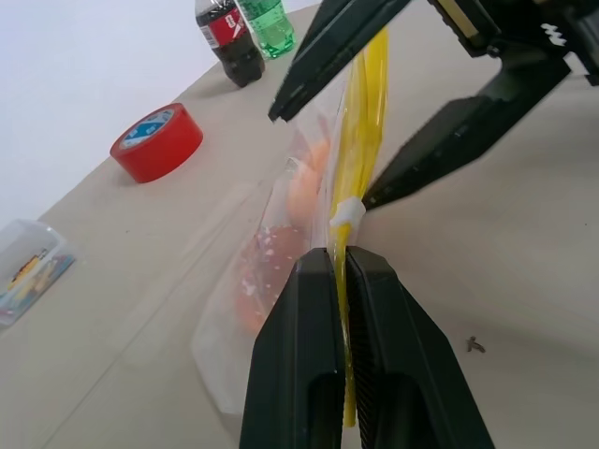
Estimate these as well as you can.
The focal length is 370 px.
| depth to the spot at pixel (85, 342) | 27 centimeters |
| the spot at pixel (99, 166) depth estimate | 57 centimeters |
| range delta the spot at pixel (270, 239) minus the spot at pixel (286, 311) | 16 centimeters |
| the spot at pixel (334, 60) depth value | 9 centimeters |
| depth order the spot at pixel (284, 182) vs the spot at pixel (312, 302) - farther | the spot at pixel (284, 182) |
